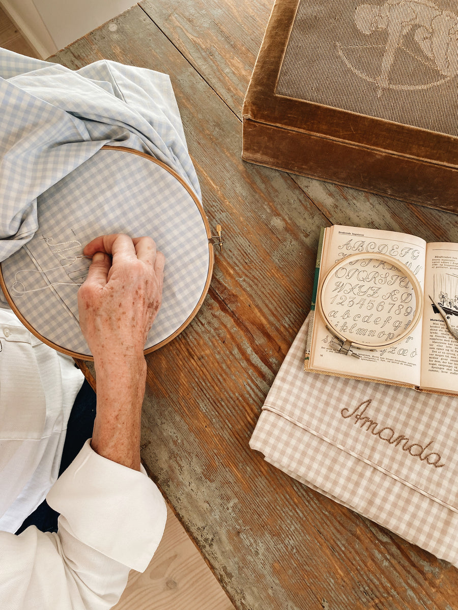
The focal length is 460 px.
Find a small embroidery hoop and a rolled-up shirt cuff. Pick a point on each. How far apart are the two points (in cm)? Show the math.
Small embroidery hoop: pixel (347, 338), depth ≈ 54.6 cm
Rolled-up shirt cuff: pixel (110, 507), depth ≈ 51.7 cm
Difference across the image ≈ 33.0 cm
Depth difference = 54.6 - 51.7 = 2.9 cm
Distance = sqrt(difference across the image^2 + depth difference^2) = sqrt(33.0^2 + 2.9^2) = 33.1 cm
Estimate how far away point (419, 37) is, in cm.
60.2
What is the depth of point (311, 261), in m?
0.63
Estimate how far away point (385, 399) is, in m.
0.56
